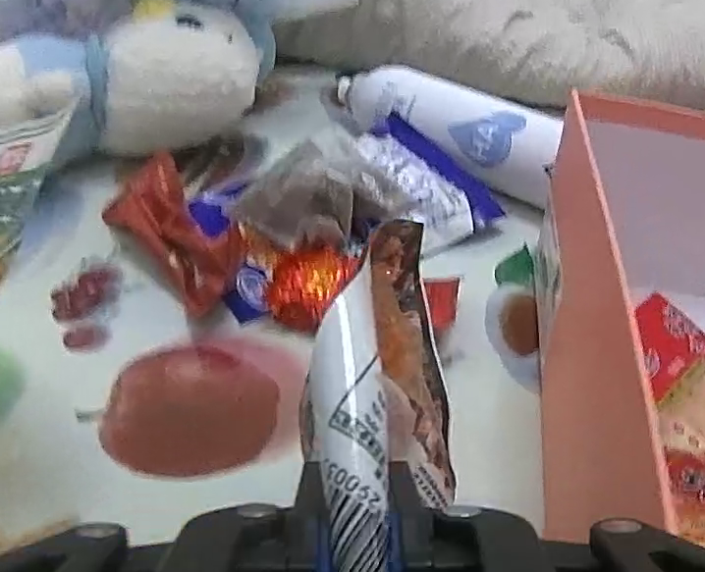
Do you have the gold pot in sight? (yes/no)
no
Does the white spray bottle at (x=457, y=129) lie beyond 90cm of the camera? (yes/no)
no
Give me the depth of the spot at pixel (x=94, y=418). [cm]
It's roughly 32cm from the lens.
